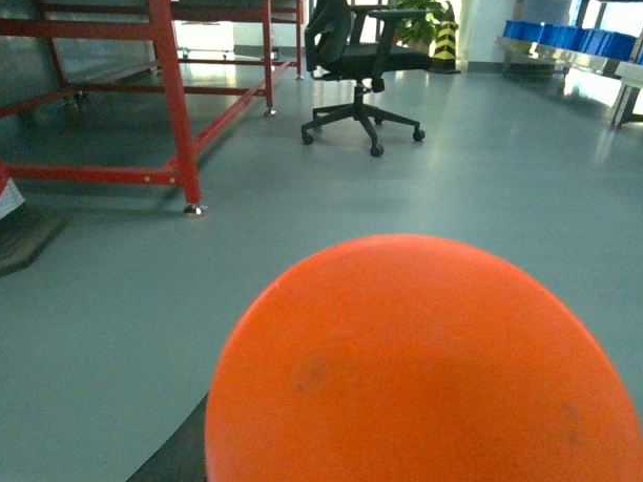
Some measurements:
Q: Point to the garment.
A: not visible
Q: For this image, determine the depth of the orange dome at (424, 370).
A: about 2.7 inches
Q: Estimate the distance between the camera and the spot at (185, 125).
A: about 51.5 inches
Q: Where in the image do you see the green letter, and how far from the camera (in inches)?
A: no green letter visible
